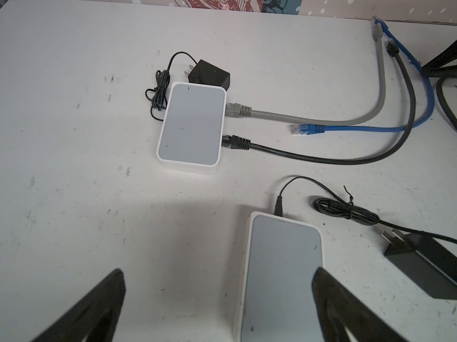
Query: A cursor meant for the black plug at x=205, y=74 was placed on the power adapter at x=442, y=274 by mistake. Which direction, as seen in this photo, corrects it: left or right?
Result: left
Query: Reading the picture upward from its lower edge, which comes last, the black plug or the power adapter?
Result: the black plug
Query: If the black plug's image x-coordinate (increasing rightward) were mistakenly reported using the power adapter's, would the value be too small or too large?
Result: too large
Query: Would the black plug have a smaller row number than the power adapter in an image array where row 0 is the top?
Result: yes
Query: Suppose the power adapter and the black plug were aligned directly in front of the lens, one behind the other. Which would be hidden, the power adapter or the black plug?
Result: the black plug
